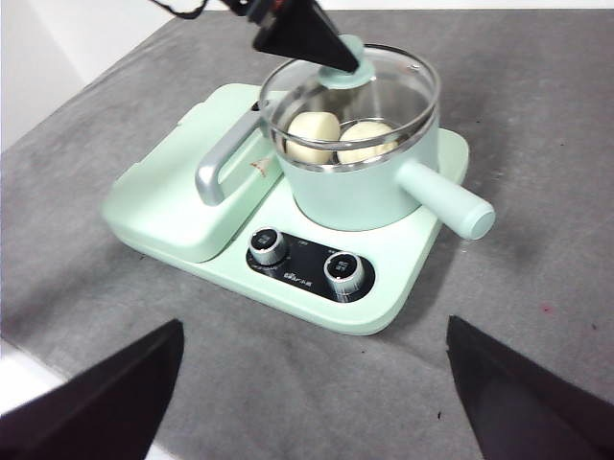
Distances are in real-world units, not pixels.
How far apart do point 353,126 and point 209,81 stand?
1.488ft

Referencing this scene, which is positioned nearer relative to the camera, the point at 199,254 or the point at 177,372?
the point at 177,372

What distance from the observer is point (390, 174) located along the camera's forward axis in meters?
0.359

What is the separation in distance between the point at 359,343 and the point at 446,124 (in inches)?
12.59

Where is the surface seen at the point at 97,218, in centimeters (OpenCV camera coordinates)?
(-30.4, -1.4, 60.9)

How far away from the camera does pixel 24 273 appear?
57.3 cm

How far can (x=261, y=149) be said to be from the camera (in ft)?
1.524

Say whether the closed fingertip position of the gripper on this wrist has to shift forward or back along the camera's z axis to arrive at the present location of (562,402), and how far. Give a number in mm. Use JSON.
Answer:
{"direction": "back", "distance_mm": 45}

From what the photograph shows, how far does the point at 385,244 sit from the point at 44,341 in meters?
0.397

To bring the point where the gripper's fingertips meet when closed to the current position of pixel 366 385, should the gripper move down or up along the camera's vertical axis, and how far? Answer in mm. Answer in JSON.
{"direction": "down", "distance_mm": 105}

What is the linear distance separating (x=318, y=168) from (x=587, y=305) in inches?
10.08

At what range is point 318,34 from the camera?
351 mm

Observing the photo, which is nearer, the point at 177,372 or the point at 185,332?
the point at 177,372

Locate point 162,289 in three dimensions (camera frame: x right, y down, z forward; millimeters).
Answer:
(-174, 70, 496)

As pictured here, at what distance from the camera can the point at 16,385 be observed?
1.508ft

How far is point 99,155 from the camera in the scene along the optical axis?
0.719m

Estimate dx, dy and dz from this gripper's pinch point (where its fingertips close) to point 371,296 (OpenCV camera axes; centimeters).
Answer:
(4.7, 2.7, 24.0)

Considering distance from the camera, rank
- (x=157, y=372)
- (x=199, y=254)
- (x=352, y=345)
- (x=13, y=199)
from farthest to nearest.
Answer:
(x=13, y=199), (x=199, y=254), (x=352, y=345), (x=157, y=372)

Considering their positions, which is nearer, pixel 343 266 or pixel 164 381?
pixel 164 381

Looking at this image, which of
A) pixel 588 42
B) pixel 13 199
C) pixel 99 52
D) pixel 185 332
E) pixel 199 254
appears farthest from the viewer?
pixel 99 52

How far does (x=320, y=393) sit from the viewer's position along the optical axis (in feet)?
1.235

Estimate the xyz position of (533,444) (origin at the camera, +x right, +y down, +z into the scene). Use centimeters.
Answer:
(4.1, 4.1, 8.2)

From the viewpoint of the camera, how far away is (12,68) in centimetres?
130.8

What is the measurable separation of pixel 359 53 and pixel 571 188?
263 mm

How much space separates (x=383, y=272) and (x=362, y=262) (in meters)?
0.021

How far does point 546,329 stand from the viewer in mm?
365

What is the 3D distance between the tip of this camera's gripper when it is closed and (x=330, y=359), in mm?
285
